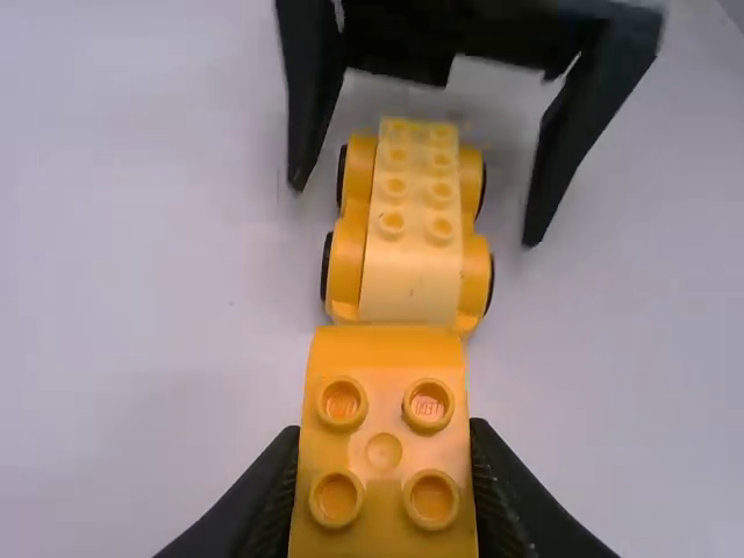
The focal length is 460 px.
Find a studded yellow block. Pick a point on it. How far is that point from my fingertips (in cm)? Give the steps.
Where the fingertips would meet: pixel (384, 448), depth: about 9.5 cm
Studded yellow block: pixel (384, 488), depth: about 7.9 cm
Forward = object depth - fingertip depth = 7.9 - 9.5 = -1.6 cm
Right of the fingertips: about 0.0 cm
Down from the fingertips: about 0.1 cm
Distance = sqrt(forward^2 + right^2 + down^2) = sqrt((-1.6)^2 + 0.0^2 + 0.1^2) = 1.6 cm
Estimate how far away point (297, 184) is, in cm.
17.9
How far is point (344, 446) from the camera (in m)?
0.082
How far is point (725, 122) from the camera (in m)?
0.267
